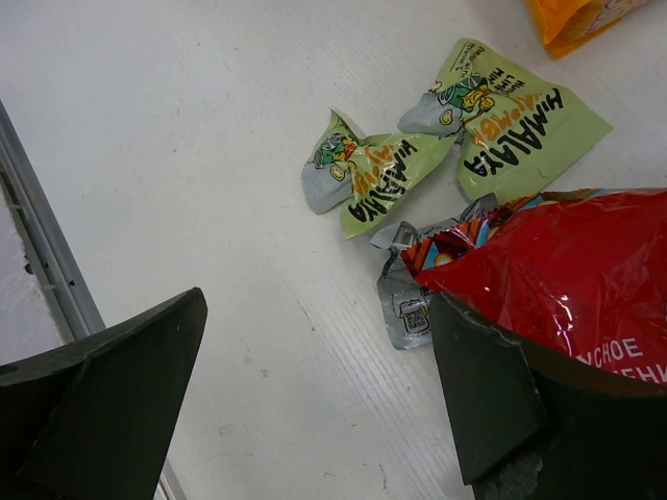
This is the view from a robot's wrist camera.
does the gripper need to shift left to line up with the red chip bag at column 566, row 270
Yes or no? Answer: No.
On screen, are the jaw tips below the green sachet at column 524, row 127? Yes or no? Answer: Yes.
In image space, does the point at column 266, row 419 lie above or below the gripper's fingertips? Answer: Below.
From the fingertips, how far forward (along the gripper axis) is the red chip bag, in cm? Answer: 1.1 cm.
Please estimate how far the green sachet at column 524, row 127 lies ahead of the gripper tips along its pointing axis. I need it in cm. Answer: 11.9 cm.
